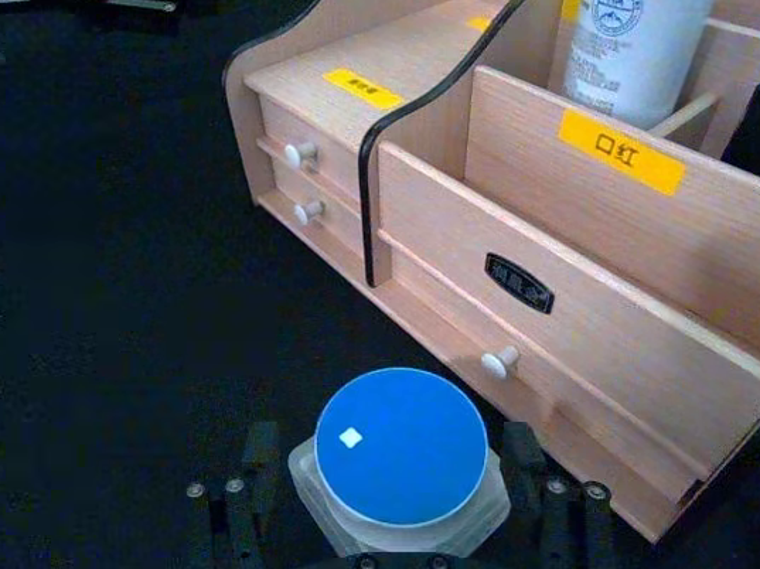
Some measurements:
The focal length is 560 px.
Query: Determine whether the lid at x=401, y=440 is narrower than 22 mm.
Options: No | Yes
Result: No
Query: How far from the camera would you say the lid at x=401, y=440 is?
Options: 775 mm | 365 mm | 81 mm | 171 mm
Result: 171 mm
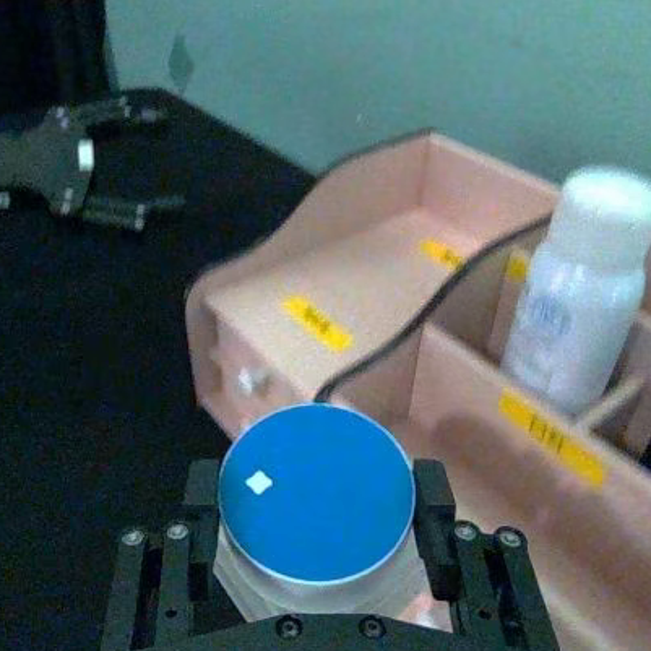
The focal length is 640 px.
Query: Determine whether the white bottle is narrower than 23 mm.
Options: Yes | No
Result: No
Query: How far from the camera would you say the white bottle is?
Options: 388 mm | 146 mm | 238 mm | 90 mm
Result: 238 mm
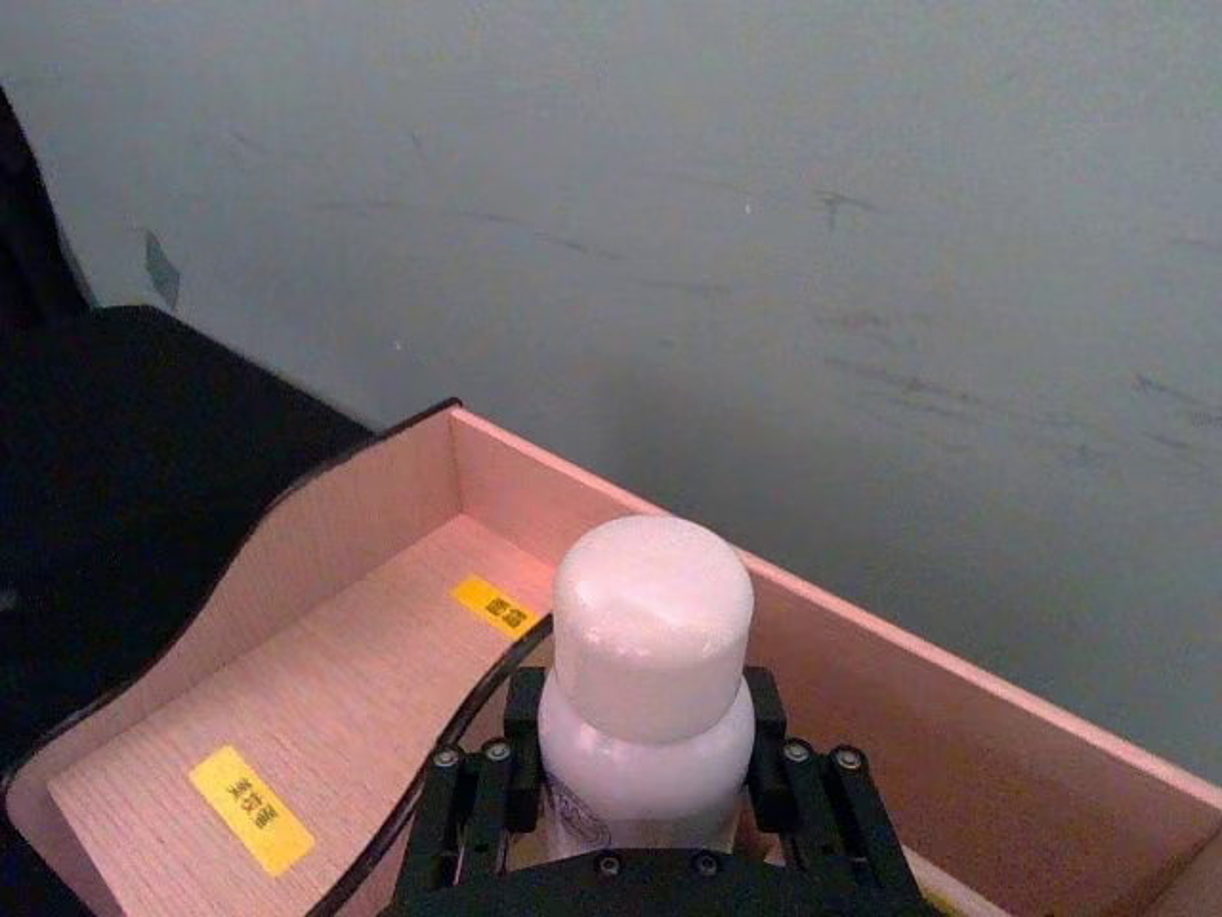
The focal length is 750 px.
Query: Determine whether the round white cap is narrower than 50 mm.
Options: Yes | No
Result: Yes
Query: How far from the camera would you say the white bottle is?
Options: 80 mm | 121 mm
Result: 121 mm
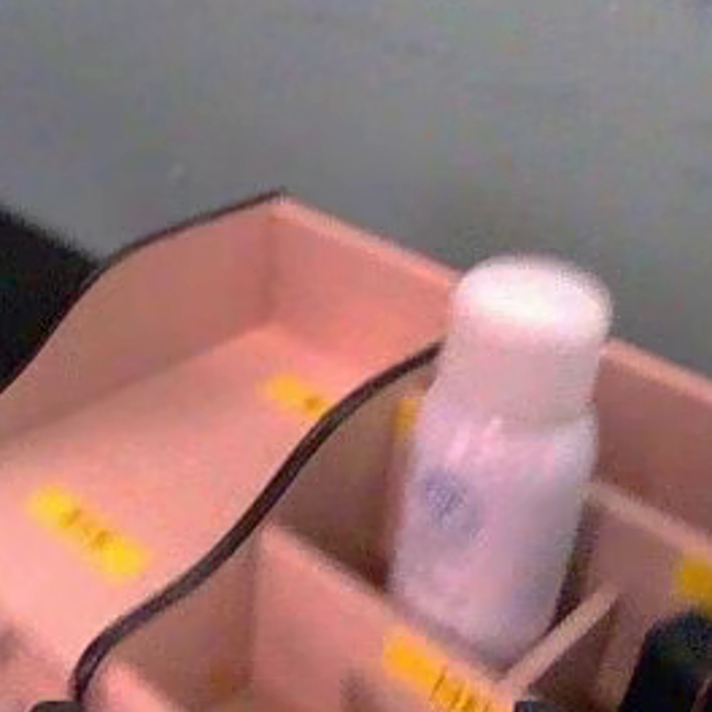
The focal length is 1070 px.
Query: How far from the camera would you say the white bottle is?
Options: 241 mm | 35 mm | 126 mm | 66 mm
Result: 241 mm
